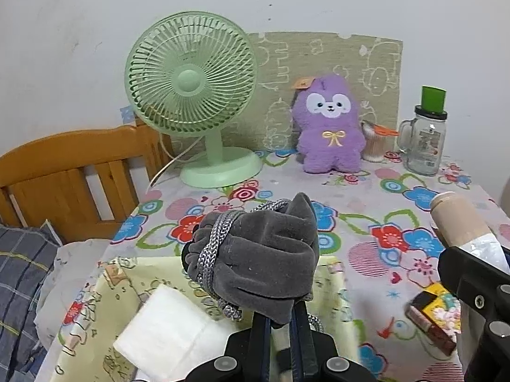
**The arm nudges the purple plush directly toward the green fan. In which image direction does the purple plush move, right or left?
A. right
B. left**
B

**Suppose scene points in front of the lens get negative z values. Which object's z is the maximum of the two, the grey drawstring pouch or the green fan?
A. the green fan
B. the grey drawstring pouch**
B

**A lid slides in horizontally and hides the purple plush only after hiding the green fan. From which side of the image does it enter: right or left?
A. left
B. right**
A

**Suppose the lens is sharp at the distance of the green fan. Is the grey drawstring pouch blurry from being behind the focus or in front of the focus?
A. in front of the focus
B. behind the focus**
A

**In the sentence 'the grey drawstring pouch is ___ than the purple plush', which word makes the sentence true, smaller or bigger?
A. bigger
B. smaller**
B

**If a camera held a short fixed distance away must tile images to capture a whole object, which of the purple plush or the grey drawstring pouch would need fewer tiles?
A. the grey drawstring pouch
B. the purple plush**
A

